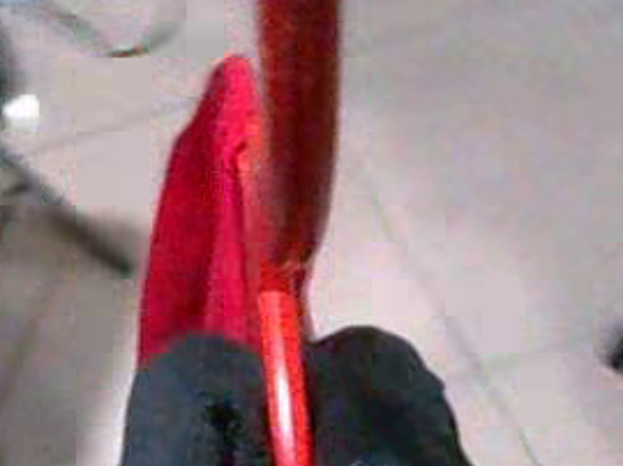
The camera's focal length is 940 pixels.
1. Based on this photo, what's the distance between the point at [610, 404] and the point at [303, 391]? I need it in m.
About 0.988 meters.
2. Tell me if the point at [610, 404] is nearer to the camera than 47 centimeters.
no
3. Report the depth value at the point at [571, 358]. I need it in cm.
The depth is 103.3 centimeters.
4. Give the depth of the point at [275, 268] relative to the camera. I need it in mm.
84 millimeters, roughly.
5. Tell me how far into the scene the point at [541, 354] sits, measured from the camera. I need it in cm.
Roughly 103.7 centimeters.
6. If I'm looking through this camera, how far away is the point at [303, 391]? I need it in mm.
The camera is 75 millimeters from the point at [303, 391].
